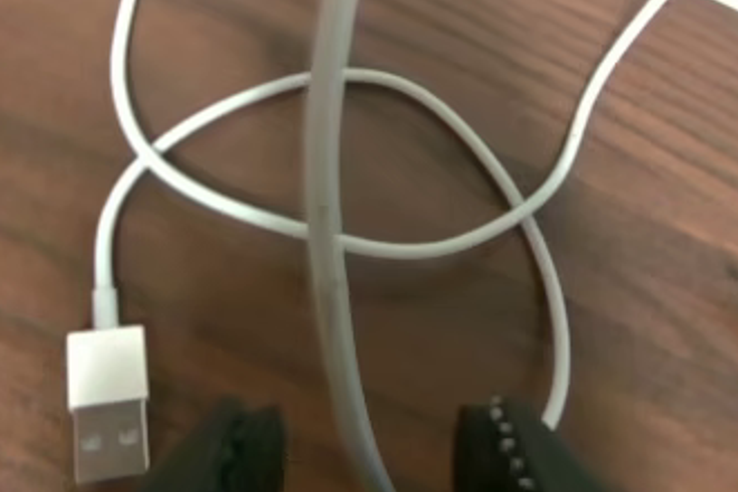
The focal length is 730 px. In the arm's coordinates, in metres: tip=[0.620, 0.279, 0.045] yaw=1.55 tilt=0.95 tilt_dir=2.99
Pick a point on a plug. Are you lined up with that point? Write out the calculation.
Plug: at (108, 392)
Spot straight below the gripper: (318, 474)
Gap right in the image ≈ -0.039 m
Gap up in the image ≈ 0.012 m
Image right, in the arm's axes = (cos(yaw), sin(yaw)) = (cos(1.55), sin(1.55)) = (0.021, 1.000)
Image up, in the arm's axes = (-sin(yaw), cos(yaw)) = (-1.000, 0.021)
Move = gap right * image right + gap up * image up = -0.039 * (0.021, 1.000) + 0.012 * (-1.000, 0.021) = (-0.013, -0.039) m
Goal = tip + move = (0.620, 0.279) + (-0.013, -0.039) = (0.607, 0.240) m
Distance to move = sqrt((-0.013)^2 + (-0.039)^2) = 0.041 m
Lined up (within 0.02 m)? 0.041 >= 0.02, so no
